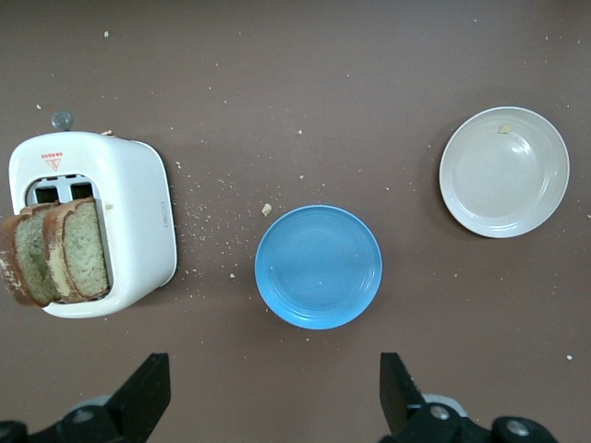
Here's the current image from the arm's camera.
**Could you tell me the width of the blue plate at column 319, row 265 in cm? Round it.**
20

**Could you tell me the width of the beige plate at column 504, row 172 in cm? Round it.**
19

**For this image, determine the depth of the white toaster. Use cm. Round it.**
45

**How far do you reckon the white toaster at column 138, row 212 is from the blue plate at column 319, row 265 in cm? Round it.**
28

